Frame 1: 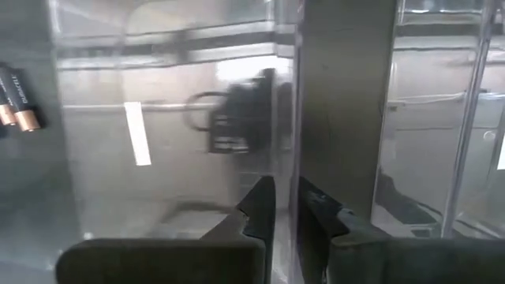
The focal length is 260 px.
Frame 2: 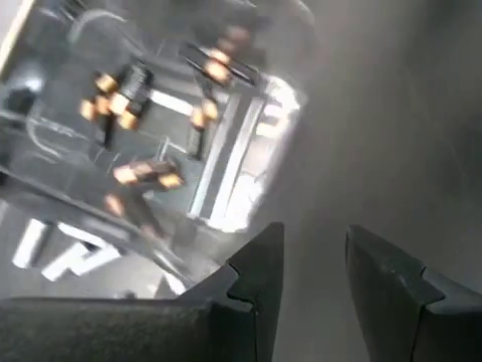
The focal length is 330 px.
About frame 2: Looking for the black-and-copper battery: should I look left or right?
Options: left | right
left
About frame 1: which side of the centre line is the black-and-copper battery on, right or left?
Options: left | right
left
